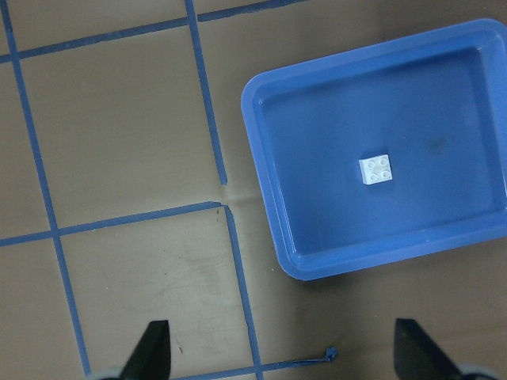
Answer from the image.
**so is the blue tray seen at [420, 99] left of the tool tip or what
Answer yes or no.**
No

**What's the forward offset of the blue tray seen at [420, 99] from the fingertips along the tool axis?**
About 331 millimetres

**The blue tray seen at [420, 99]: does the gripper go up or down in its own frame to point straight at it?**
Up

